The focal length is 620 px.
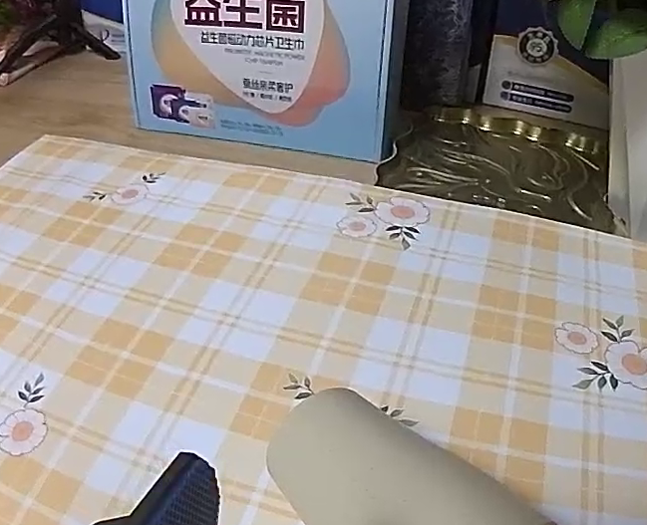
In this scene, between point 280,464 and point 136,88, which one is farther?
point 136,88

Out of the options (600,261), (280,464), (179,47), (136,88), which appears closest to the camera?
(280,464)

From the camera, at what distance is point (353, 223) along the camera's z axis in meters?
0.43

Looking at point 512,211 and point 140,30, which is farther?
point 140,30

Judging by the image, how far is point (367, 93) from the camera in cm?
52.4

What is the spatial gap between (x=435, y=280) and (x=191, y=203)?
194 millimetres

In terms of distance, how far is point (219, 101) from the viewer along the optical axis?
575 mm

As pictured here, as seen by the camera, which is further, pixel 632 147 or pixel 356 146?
pixel 356 146

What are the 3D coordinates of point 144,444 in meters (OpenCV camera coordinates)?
(-0.092, 0.088, 0.287)

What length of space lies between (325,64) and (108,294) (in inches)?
10.85

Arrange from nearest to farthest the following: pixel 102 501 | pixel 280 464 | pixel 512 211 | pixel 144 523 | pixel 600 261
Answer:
pixel 144 523 → pixel 280 464 → pixel 102 501 → pixel 600 261 → pixel 512 211

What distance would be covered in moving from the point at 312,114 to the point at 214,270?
21.9 cm

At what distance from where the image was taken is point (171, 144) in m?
0.60

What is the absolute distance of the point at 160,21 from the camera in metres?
0.55

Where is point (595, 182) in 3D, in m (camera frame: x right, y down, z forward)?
(0.253, -0.077, 0.534)

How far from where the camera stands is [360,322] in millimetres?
355

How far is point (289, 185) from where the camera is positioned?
47.8cm

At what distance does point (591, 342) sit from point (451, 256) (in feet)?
0.37

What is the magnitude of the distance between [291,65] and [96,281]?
0.865 ft

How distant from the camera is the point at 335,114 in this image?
546 millimetres

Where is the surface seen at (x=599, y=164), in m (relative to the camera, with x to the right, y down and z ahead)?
(0.272, -0.100, 0.563)

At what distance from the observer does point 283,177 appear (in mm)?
487

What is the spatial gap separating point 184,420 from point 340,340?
0.10 meters
